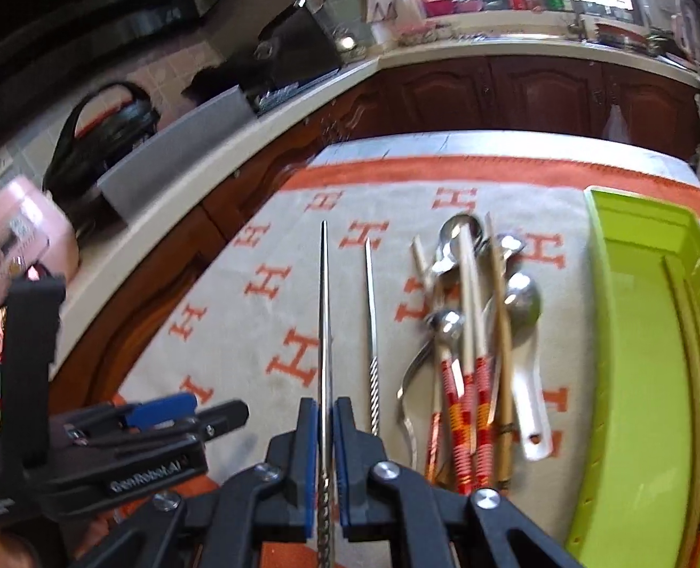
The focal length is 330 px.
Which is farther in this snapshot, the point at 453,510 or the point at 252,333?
the point at 252,333

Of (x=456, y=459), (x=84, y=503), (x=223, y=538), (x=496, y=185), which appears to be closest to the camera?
(x=223, y=538)

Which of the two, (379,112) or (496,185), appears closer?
(496,185)

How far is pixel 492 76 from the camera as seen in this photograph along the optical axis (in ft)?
2.554

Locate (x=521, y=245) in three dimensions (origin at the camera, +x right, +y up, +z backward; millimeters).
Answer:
(145, 36, -249)

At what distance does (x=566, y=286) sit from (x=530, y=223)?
0.084 m

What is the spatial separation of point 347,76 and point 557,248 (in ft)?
2.467

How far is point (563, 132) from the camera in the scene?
782 mm

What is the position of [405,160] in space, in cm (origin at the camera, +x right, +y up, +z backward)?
(8.1, 17.8, -44.2)

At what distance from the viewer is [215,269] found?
0.402 m

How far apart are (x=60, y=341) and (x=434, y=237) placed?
0.461 m

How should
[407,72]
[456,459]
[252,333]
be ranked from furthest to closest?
[407,72] → [252,333] → [456,459]

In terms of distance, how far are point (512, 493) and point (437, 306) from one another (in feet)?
0.460

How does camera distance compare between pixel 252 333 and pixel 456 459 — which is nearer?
pixel 456 459

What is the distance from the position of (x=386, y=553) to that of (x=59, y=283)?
207 mm

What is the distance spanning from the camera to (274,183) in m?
0.621

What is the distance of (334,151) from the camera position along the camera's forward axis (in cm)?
57.6

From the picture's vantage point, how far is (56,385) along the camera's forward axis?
293mm

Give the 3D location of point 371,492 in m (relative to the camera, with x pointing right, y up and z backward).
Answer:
(0.006, -0.052, -0.070)

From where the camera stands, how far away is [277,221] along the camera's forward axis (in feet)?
1.420

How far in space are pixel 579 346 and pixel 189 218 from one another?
0.520m

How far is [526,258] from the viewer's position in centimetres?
24.5

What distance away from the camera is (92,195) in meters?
0.392
